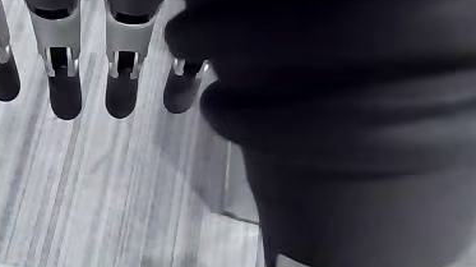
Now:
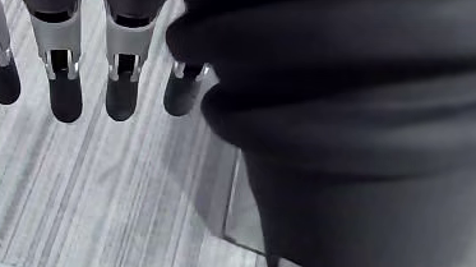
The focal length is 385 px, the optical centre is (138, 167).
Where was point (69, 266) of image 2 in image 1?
[70, 259]
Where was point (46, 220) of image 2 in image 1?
[43, 217]
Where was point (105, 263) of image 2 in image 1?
[106, 253]
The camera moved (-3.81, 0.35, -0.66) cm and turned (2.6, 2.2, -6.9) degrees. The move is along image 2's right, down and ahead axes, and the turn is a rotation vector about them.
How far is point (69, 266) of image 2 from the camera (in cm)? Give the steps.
Match in image 1: (70, 259)
Lens distortion: small
Corrected for the turn = (70, 259) rotated by (-2.6, -2.2, 6.9) degrees = (42, 269)
Disparity in x = 42 - 69 = -27 px
Pixels from centre = 42 - 138 = -96 px
Depth = (focal length * move right - pixels from centre * move ahead) / disparity = (385 * (-3.81) - (-96) * (-0.66)) / (-27) = (-1466.85 - 63.36) / (-27) = -1530.21 / (-27) = 56.7 cm
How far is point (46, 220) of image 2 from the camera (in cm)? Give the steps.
Match in image 1: (43, 217)
Lens distortion: small
Corrected for the turn = (43, 217) rotated by (-2.6, -2.2, 6.9) degrees = (20, 223)
Disparity in x = 20 - 46 = -26 px
Pixels from centre = 20 - 138 = -118 px
Depth = (focal length * move right - pixels from centre * move ahead) / disparity = (385 * (-3.81) - (-118) * (-0.66)) / (-26) = (-1466.85 - 77.88) / (-26) = -1544.73 / (-26) = 59.4 cm
